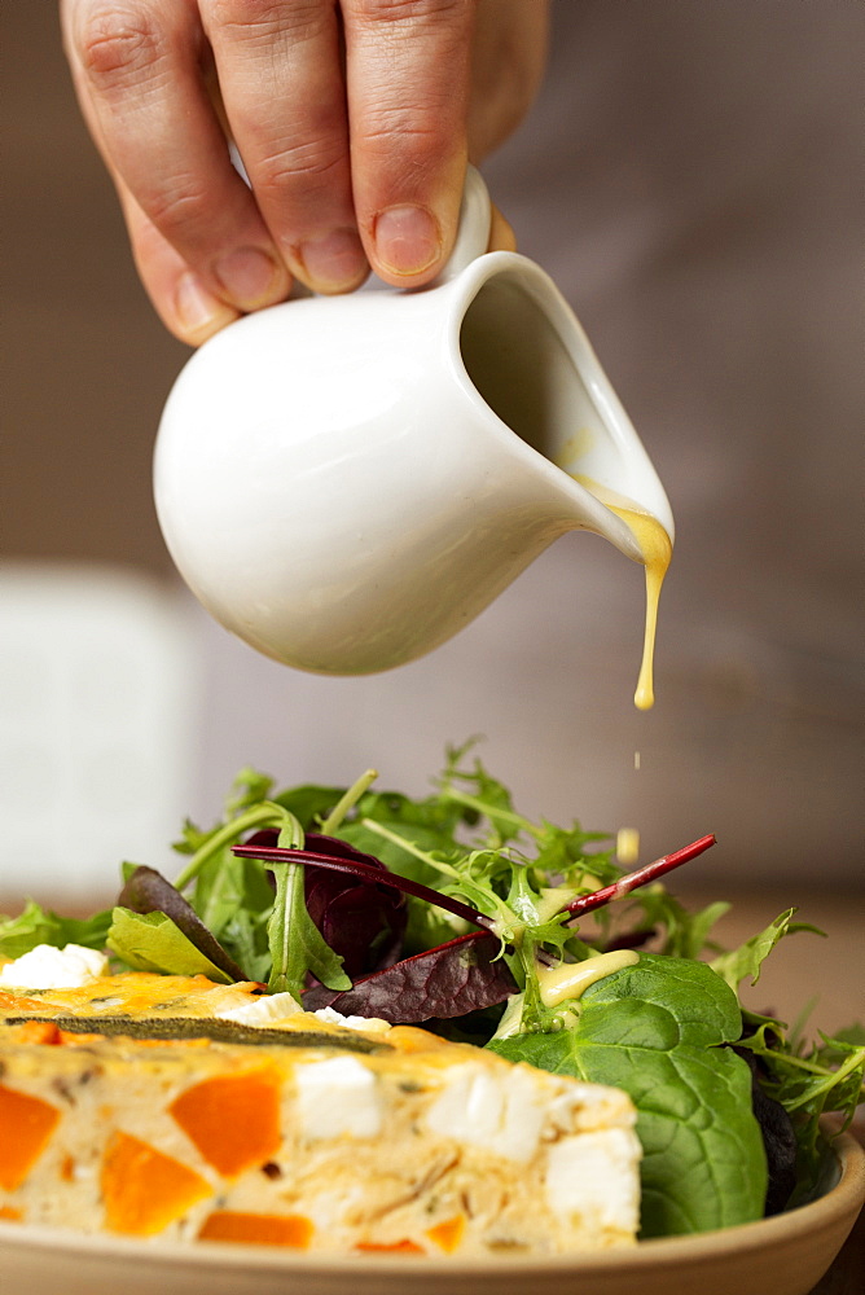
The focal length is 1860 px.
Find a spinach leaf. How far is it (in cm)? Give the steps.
Pixel: (670, 1087)
Edges: (613, 975), (737, 1221)
Apparent span = sqrt((737 - 613)^2 + (1221 - 975)^2) = 275 px
Actual span ≈ 3.8 cm
Distance = focal length * actual span / apparent span = 1860 * 3.8 / 275 = 25.7 cm
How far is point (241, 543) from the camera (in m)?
0.30
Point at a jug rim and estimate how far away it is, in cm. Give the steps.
Pixel: (591, 383)
Edges: (477, 259), (671, 539)
Apparent span = sqrt((671 - 477)^2 + (539 - 259)^2) = 341 px
Actual span ≈ 5.6 cm
Distance = focal length * actual span / apparent span = 1860 * 5.6 / 341 = 30.5 cm
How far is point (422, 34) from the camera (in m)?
0.30
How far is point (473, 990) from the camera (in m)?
0.29
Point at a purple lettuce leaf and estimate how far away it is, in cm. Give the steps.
Pixel: (427, 983)
Edges: (306, 1009), (505, 968)
Apparent span = sqrt((505 - 306)^2 + (1009 - 968)^2) = 203 px
Actual span ≈ 3.2 cm
Distance = focal length * actual span / apparent span = 1860 * 3.2 / 203 = 29.3 cm
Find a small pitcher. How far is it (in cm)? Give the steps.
Pixel: (391, 460)
Edges: (174, 553), (601, 371)
Apparent span = sqrt((601 - 174)^2 + (553 - 371)^2) = 464 px
Actual span ≈ 7.4 cm
Distance = focal length * actual span / apparent span = 1860 * 7.4 / 464 = 29.7 cm
